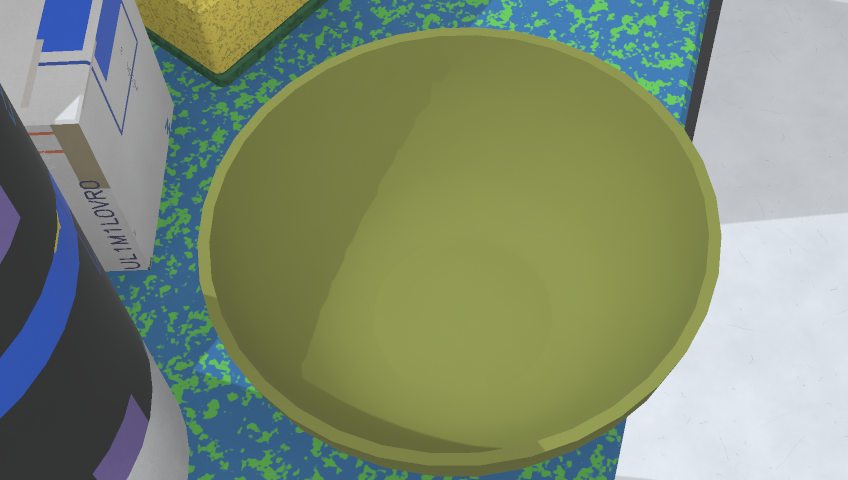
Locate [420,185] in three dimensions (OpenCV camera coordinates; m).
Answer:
(-0.001, -0.016, 0.351)

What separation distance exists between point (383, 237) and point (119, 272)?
81 millimetres

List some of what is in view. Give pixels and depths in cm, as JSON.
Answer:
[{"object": "bowl", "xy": [459, 250], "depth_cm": 34.7}]

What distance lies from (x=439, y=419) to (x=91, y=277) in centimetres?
10.9

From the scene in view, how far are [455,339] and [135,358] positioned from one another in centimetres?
9.5

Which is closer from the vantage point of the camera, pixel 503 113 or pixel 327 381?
pixel 327 381

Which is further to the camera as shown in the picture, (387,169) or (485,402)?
(387,169)

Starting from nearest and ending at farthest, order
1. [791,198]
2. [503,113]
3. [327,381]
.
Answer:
[327,381]
[503,113]
[791,198]

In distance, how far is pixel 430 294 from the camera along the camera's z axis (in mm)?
339

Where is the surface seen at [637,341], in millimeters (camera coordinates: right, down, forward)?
(56, 27, 308)

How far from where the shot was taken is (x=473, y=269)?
0.343 metres

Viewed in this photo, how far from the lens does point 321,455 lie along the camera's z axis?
1.045ft

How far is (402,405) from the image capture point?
0.319 m

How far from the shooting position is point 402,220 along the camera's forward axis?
13.81 inches

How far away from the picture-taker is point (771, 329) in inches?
40.92

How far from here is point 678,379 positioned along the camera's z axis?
3.341 feet

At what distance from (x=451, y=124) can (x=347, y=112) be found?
3.2 centimetres

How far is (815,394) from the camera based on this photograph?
100.3 cm
